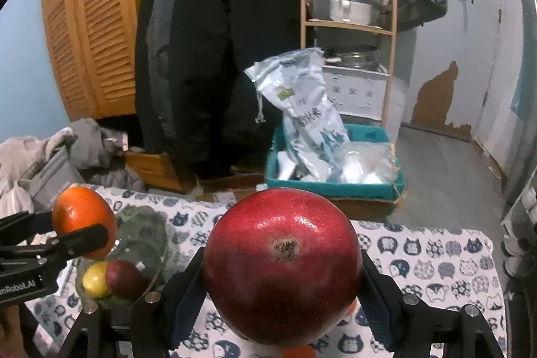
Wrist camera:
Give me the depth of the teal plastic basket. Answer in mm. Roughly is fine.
701 millimeters
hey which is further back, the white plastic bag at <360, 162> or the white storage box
The white storage box
